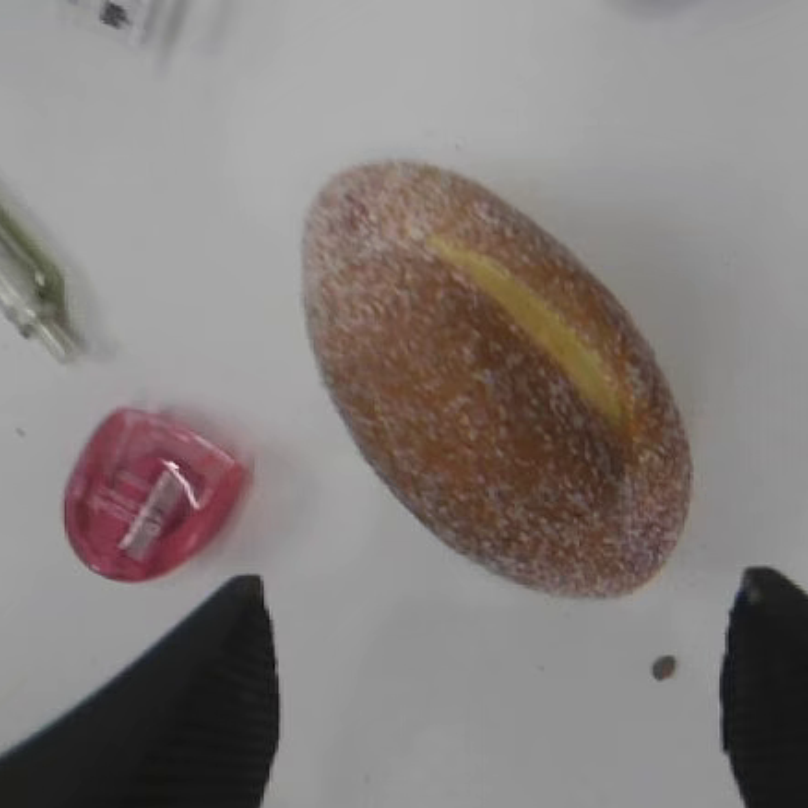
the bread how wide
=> Probably around 59 mm.
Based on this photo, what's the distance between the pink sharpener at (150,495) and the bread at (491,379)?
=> Estimated: 103 mm.
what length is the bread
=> Roughly 112 mm.
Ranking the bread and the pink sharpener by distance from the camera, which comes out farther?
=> The pink sharpener.
